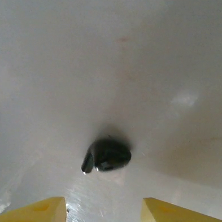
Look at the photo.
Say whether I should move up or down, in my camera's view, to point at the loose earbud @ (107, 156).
Move the hand up.
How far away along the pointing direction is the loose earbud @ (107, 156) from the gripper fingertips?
1.0cm forward.
